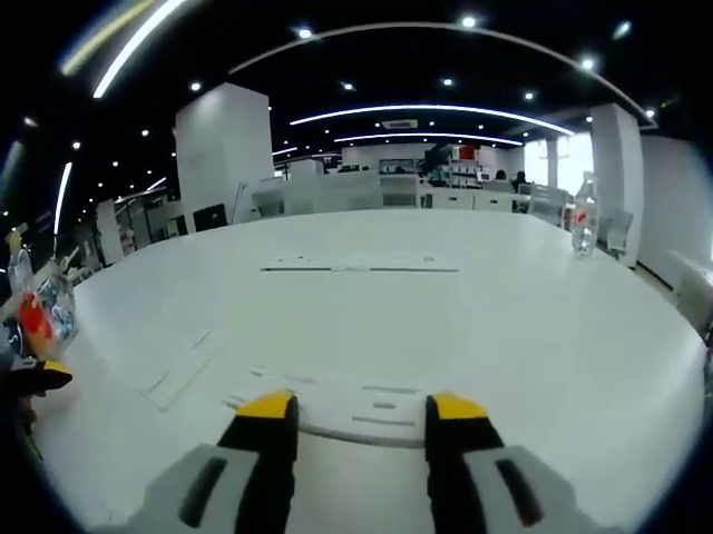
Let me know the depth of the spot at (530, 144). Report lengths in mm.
Approximately 4056 millimeters.
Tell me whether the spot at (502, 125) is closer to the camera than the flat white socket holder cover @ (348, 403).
nope
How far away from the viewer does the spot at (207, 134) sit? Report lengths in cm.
Estimated at 193.7 centimeters.
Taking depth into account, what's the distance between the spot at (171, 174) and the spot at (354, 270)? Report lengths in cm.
Around 494.7 centimeters.
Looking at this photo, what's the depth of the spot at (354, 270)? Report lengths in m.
It's roughly 0.320 meters from the lens.
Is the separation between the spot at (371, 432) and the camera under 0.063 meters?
nope
